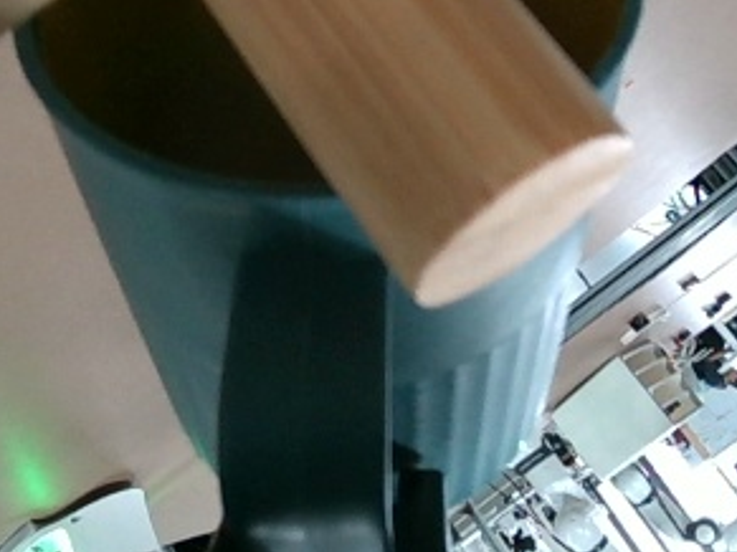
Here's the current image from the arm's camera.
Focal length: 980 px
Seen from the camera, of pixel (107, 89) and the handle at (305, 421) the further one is pixel (107, 89).
